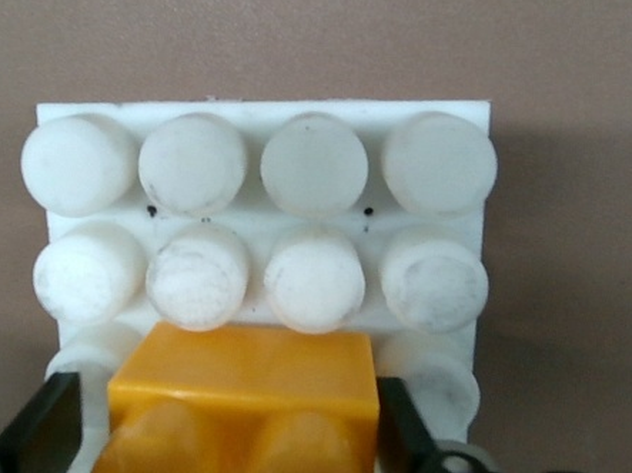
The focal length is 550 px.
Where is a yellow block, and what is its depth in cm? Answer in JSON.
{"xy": [246, 419], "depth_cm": 12.4}
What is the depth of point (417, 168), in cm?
14.1
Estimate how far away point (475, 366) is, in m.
0.17
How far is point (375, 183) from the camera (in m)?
0.16
